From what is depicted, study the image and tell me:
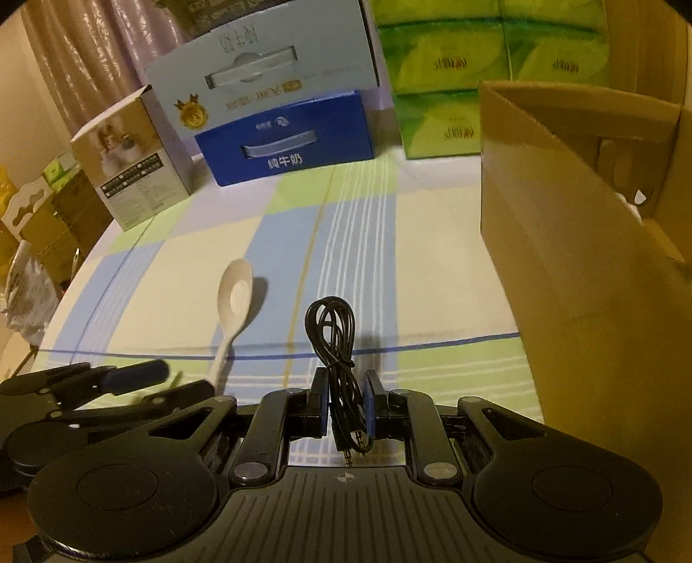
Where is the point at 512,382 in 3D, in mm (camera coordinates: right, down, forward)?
(100, 49, 170)

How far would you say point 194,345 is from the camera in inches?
9.69

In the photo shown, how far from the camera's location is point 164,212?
0.427 m

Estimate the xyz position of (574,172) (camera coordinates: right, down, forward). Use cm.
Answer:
(7.9, -4.4, 8.4)

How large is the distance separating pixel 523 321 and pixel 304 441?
150mm

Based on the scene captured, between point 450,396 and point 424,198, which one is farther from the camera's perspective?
point 424,198

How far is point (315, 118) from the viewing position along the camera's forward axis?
33.4 cm

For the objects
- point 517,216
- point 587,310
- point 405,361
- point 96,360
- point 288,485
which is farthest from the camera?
point 96,360

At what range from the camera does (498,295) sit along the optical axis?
210 millimetres

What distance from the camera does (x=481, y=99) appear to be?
6.29 inches

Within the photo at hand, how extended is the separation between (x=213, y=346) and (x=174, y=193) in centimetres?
30.4

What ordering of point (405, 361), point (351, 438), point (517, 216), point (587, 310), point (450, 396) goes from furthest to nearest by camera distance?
point (405, 361) > point (450, 396) > point (517, 216) > point (351, 438) > point (587, 310)

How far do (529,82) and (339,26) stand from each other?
21.2 cm

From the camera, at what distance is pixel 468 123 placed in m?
0.299

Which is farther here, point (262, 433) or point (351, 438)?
point (351, 438)

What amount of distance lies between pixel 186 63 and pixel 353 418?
1.337 ft

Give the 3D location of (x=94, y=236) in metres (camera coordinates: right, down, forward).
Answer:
(-0.908, -0.230, 0.900)

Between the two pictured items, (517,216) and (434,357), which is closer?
(517,216)

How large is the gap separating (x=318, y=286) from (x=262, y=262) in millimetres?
70

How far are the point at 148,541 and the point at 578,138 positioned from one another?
0.281 metres

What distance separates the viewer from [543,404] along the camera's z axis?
15.0 cm

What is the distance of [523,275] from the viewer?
0.537ft

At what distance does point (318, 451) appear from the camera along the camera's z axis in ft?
0.566
